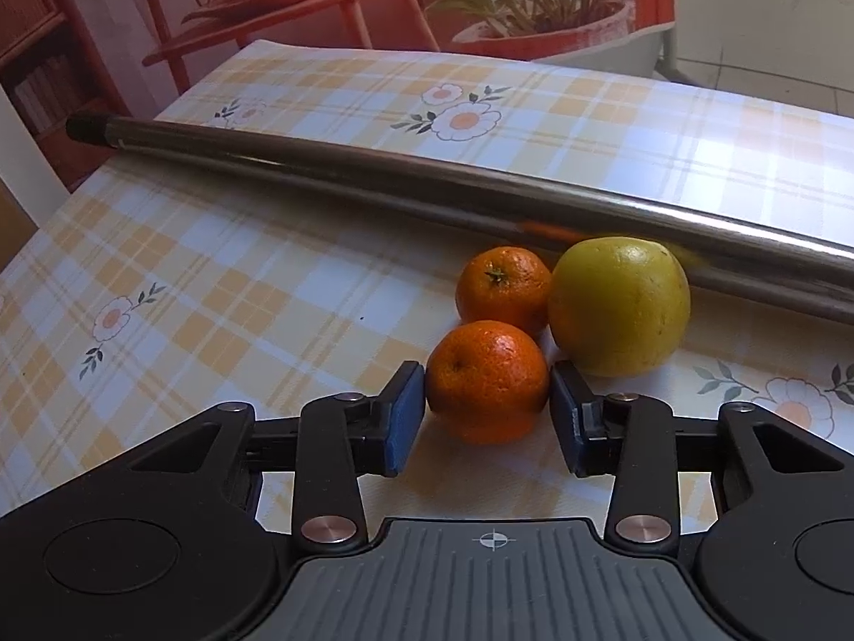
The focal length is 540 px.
To put the bigger yellow-green fruit at [620, 294] at the image centre by turning the camera, should the camera turn right or left?
Answer:
right
If the image were flipped top to bottom before planning, on which side, right or left, would the bigger yellow-green fruit at [620, 294] appear?
Answer:
right
